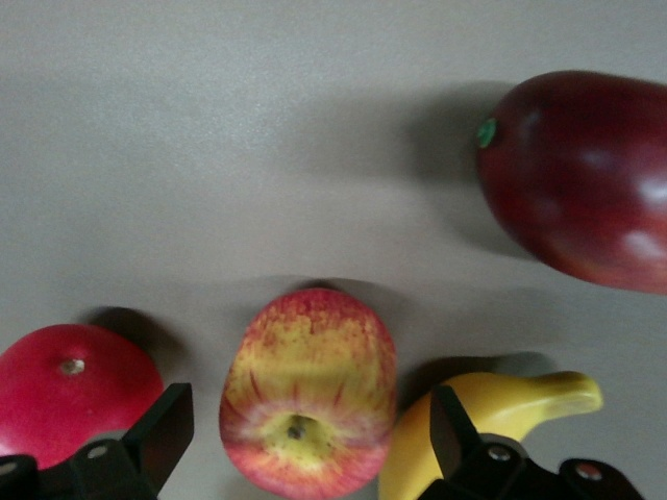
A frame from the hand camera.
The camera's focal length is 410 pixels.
1. Someone told to hand over the left one of the banana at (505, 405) and the apple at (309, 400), as seen in this photo, gives the banana. Was that wrong?
Yes
2. For someone facing the lens head-on, which arm, left or right, would have to reach across their body to touch the banana?
Right
